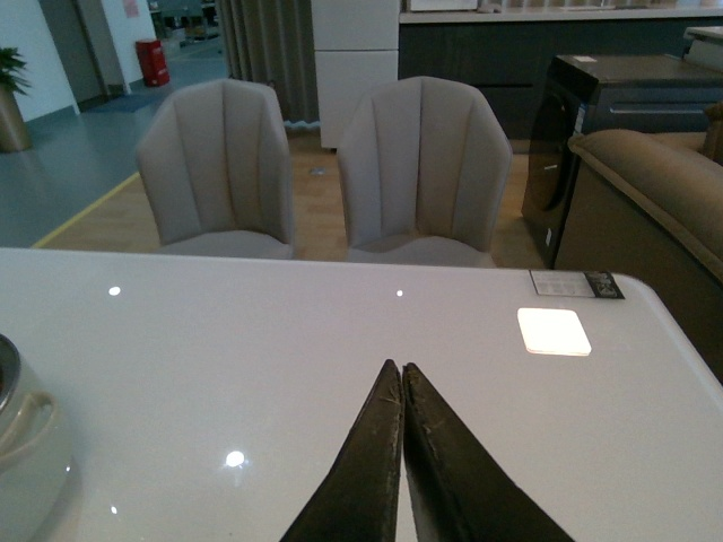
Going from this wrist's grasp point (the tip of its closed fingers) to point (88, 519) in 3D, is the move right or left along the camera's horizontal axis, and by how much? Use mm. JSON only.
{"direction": "left", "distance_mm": 262}

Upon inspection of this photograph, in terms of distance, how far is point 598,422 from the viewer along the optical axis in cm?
51.5

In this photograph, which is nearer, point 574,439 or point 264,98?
point 574,439

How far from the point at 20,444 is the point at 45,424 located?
0.021 metres

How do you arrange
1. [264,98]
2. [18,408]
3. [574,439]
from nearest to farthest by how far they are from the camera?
[18,408], [574,439], [264,98]

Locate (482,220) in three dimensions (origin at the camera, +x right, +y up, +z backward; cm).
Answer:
(33.2, 15.2, -123.3)

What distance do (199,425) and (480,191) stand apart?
93.2 cm

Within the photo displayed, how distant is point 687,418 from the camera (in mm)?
519

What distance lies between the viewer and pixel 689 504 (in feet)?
1.424

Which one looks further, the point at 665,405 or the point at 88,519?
the point at 665,405

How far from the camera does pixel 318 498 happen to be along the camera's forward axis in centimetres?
6.2

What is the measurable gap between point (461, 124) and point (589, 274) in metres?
0.562

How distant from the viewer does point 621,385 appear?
56.3cm

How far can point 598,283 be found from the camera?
0.747 m

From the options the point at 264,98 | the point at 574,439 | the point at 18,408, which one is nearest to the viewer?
the point at 18,408

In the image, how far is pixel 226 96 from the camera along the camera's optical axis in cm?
123.6

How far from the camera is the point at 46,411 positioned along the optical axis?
387mm

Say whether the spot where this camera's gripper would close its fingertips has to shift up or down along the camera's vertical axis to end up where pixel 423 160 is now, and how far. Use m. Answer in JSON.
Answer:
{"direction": "up", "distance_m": 0.341}

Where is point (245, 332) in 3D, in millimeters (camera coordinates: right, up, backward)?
(-168, -82, -652)

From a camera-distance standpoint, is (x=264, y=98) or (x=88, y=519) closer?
(x=88, y=519)

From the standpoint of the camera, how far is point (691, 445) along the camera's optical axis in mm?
488

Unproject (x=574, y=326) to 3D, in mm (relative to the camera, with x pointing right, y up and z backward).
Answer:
(312, -74, -656)

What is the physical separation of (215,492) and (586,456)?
1.274ft

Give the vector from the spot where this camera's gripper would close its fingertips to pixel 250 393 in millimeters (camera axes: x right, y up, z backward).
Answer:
(-145, -122, -452)

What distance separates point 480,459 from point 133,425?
21.24 inches

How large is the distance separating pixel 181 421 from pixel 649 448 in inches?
20.56

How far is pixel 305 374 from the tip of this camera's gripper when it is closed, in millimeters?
497
